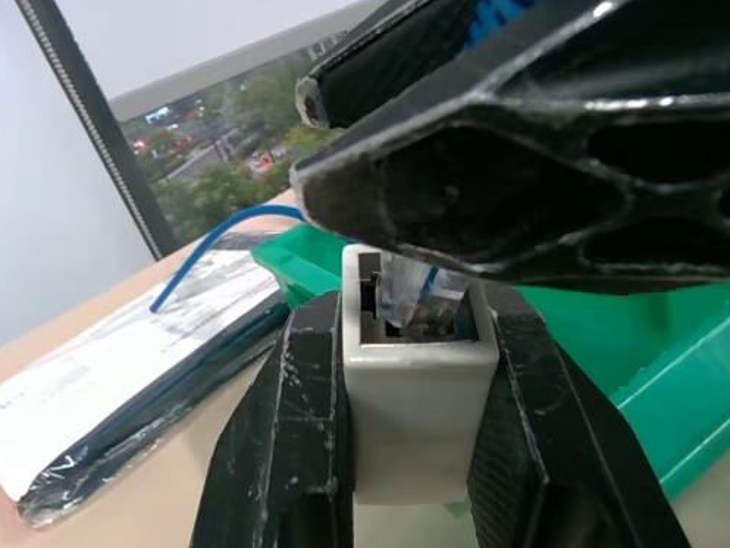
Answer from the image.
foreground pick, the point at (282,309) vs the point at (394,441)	the point at (394,441)
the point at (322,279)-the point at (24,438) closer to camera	the point at (322,279)
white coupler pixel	(414,387)
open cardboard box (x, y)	not in the image
